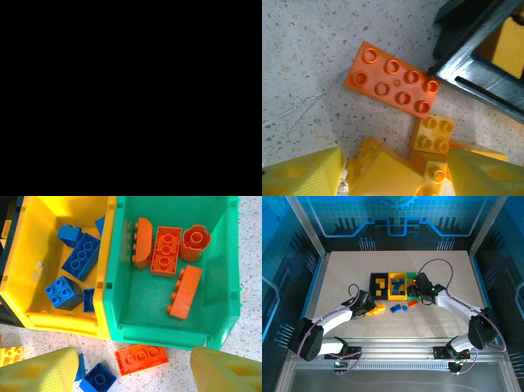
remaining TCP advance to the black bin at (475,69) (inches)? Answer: The black bin at (475,69): 1.3 inches.
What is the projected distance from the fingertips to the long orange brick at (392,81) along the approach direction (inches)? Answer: I'd say 1.3 inches.
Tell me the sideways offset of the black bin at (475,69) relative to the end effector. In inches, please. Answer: Around 2.0 inches right.
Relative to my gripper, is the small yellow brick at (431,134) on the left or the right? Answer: Right, as far as I can tell.
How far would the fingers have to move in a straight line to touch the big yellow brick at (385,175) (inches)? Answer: Distance is 0.6 inches.
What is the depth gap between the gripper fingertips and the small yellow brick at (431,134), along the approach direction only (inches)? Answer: The small yellow brick at (431,134): 1.4 inches.
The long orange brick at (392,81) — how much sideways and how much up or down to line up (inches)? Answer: Go 0.1 inches left and 1.3 inches up.
